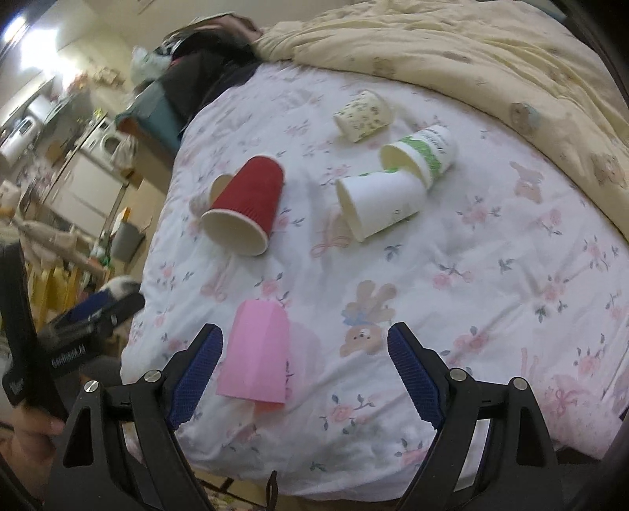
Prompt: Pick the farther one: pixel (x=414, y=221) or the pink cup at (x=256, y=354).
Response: Pixel (x=414, y=221) sits farther back.

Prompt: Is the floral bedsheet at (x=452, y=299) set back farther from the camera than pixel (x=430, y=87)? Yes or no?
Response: No

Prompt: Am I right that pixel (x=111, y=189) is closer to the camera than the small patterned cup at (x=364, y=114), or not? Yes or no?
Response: No

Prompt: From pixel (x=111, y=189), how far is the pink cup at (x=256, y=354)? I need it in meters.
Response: Roughly 2.851 meters in a straight line.

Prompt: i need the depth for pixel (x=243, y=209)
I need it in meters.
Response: Approximately 0.254 meters.

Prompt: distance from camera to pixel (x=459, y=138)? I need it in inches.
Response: Depth: 9.9 inches.

